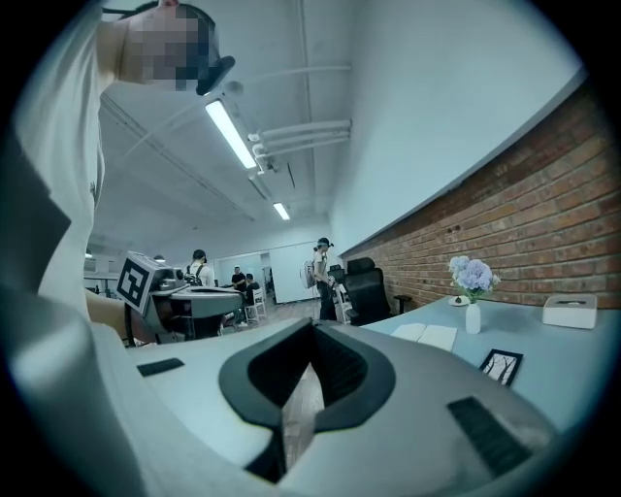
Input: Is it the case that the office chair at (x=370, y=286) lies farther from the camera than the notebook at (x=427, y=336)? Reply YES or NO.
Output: YES
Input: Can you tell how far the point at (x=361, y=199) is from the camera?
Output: 184 cm, roughly.
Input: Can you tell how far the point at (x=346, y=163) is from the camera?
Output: Close to 203 cm.
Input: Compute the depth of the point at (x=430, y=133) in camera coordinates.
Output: It's 55 cm away.
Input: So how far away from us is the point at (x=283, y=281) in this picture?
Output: Somewhere near 474 cm.
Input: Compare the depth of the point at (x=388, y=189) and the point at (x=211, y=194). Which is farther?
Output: The more distant is the point at (x=211, y=194).
